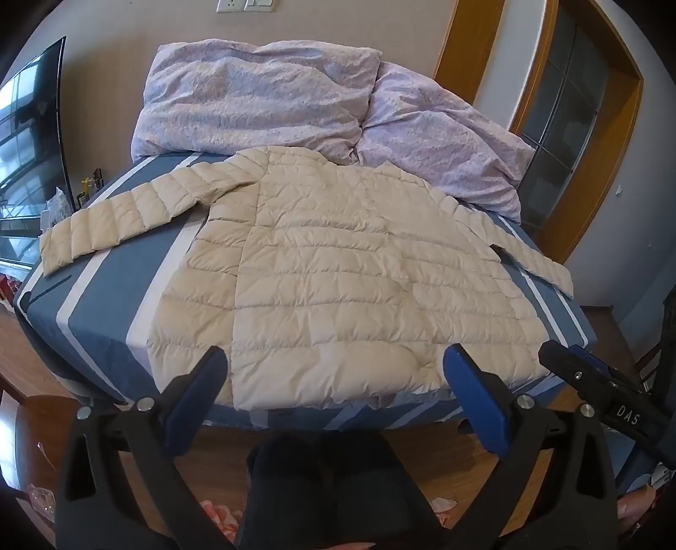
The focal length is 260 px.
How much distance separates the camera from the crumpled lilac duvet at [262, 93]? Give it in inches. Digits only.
19.8
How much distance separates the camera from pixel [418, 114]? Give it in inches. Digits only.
21.7
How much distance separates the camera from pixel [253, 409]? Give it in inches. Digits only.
7.6
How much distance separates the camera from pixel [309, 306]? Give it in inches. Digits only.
10.0
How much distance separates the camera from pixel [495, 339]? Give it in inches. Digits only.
11.3
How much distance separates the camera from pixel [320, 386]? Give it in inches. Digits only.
7.8
